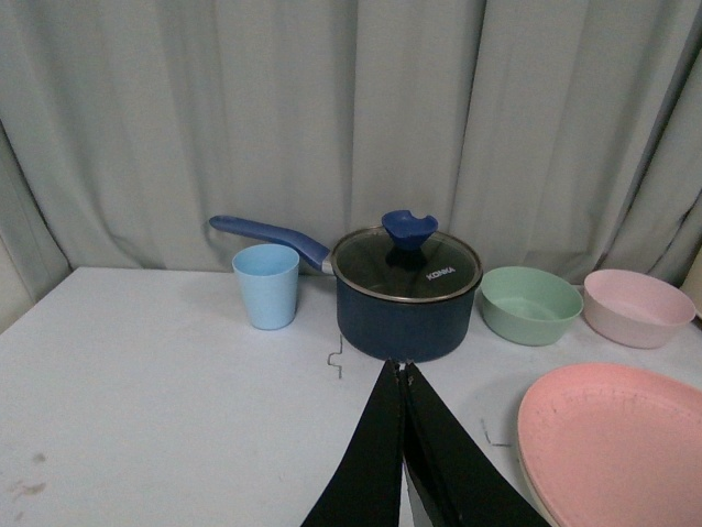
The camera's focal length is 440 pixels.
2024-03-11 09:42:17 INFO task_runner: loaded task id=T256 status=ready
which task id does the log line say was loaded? the log line says task T256 was loaded.
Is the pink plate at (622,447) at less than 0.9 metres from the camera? yes
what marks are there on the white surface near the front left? there are a few faint brownish smudges there.
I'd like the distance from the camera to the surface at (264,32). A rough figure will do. Roughly 0.45 metres from the viewpoint.
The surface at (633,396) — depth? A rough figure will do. Close to 0.43 metres.
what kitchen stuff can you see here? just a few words a lidded pot, a cup, two bowls, a pink plate
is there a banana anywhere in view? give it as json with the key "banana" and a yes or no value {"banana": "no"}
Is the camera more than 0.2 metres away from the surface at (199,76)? yes
